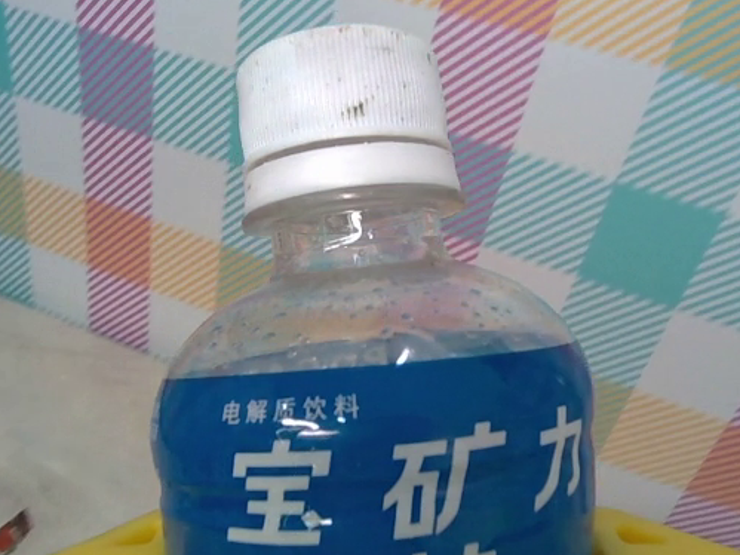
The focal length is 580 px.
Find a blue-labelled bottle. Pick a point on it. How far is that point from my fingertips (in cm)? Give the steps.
Where the fingertips would meet: at (392, 541), depth ≈ 9.3 cm
Blue-labelled bottle: at (375, 456), depth ≈ 5.8 cm
Ahead = object depth - fingertip depth = 5.8 - 9.3 = -3.5 cm
Right of the fingertips ≈ -0.2 cm
Down from the fingertips ≈ -2.2 cm
Straight-line distance = √(ahead² + right² + down²) = √((-3.5)² + (-0.2)² + (-2.2)²) = 4.1 cm
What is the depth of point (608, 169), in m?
0.466
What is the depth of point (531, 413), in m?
0.064
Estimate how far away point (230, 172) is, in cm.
57.6
